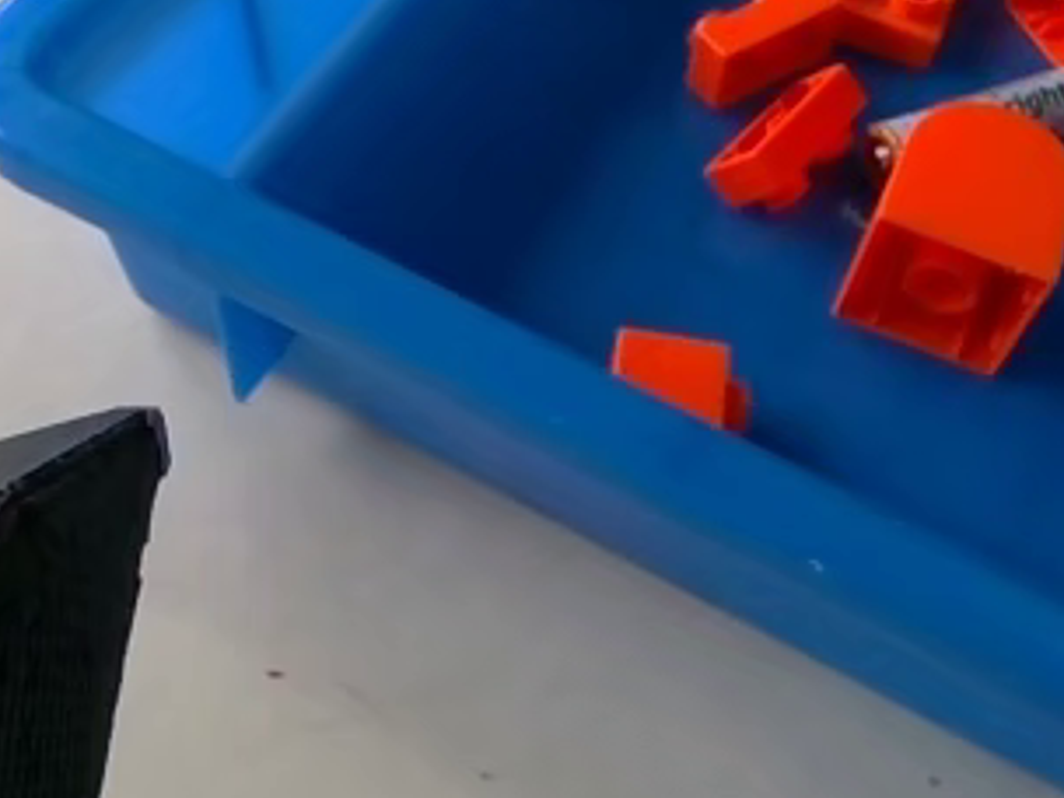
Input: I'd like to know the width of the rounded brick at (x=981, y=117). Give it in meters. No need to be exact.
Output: 0.03
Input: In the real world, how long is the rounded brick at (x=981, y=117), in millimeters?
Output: 44
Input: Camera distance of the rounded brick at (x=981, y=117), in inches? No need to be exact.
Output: 9
